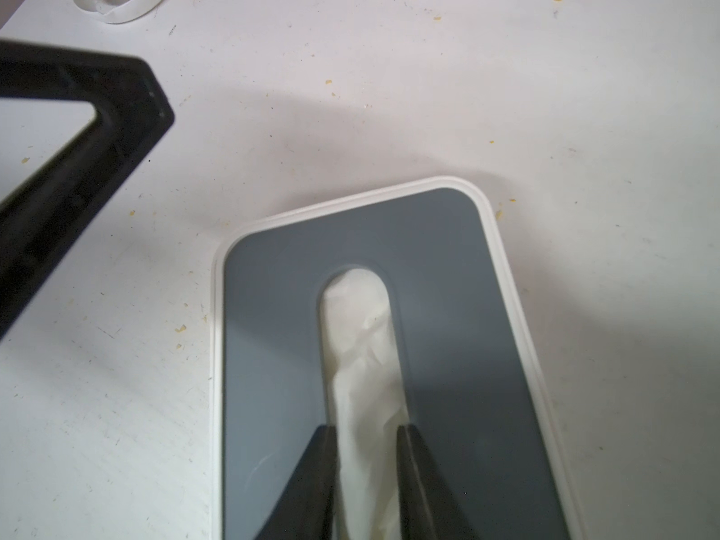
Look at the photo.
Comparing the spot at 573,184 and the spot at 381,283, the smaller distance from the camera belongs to the spot at 381,283.
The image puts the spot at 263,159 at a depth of 23 cm.
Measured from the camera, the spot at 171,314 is 20 cm away.
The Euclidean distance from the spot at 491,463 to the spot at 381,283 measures 7 cm.
